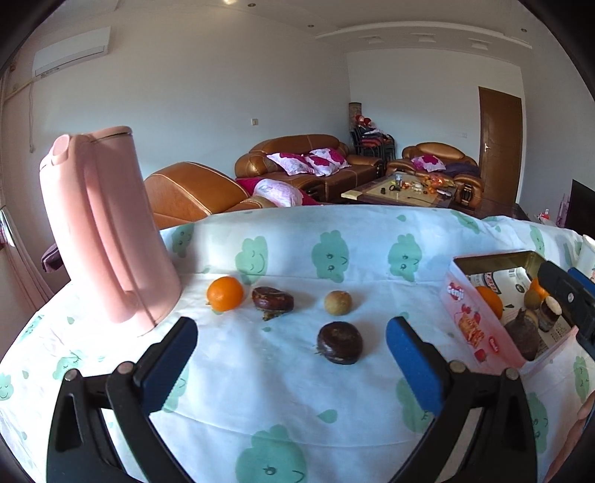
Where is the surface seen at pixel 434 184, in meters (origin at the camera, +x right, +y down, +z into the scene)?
(1.325, -0.643, 1.717)

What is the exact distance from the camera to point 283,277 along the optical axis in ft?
0.90

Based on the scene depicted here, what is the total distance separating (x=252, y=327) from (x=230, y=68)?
9.526 ft

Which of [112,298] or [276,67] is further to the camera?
[276,67]

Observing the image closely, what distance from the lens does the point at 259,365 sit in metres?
0.17

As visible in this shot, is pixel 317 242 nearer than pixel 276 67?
Yes

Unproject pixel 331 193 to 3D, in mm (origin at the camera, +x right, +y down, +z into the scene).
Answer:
(425, -642, 2311)

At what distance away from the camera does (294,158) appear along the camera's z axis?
232.3cm

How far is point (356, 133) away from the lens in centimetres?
364.8

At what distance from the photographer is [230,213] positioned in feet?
1.06

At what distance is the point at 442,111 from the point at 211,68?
3777mm

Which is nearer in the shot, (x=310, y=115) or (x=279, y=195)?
(x=279, y=195)

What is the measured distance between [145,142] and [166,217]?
1.08m

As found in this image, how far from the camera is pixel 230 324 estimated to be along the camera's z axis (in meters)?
0.22

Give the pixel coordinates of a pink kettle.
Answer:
(100, 230)

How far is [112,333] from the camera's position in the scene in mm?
192

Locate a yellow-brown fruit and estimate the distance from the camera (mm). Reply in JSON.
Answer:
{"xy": [337, 302], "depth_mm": 209}

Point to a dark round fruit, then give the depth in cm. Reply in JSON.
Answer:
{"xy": [338, 343], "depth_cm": 16.2}

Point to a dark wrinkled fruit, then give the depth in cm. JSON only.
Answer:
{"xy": [272, 298], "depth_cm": 20.9}

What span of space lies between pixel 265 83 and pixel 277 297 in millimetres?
3143

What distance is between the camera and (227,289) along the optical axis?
227 mm
